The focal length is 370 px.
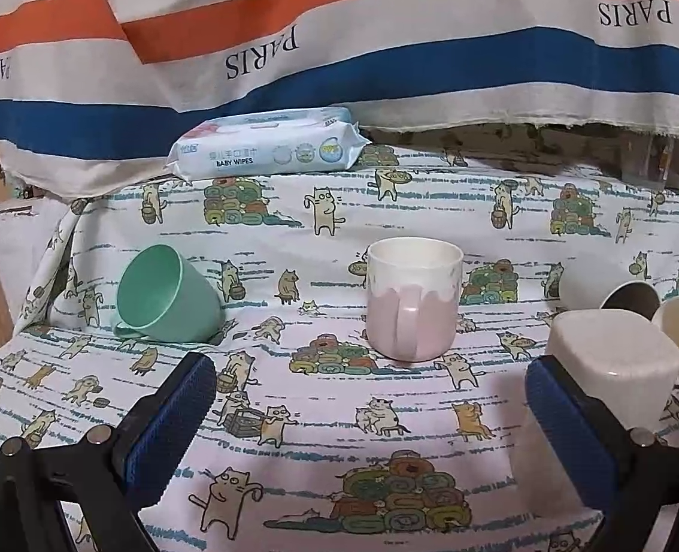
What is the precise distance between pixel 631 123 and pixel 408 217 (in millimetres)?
337

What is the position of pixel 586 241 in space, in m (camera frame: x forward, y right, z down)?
(0.386, 0.308, -0.039)

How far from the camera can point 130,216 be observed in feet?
1.232

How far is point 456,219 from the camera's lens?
0.374 meters

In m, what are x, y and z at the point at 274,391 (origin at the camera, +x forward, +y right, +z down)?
(0.278, -0.052, 0.091)

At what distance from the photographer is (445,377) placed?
0.288 meters

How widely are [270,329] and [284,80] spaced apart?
0.303 m

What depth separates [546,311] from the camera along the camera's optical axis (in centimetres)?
38.2

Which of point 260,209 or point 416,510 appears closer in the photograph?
point 416,510

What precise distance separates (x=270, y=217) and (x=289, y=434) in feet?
0.740

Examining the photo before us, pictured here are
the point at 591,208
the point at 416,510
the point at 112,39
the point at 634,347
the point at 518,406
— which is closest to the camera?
the point at 634,347

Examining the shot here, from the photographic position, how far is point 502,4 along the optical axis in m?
0.296

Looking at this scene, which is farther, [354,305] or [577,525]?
[354,305]

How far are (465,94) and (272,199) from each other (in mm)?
252

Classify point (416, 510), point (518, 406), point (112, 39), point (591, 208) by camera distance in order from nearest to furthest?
point (416, 510), point (518, 406), point (112, 39), point (591, 208)

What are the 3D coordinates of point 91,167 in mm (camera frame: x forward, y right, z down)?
(342, -289, -117)

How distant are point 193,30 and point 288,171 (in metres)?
0.222

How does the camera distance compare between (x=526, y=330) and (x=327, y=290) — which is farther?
(x=327, y=290)

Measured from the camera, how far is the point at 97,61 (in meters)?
0.294

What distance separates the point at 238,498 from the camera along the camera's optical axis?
0.180 metres

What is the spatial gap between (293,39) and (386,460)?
44.3 centimetres

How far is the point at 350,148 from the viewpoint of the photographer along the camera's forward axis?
361 mm

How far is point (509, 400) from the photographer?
0.823 feet
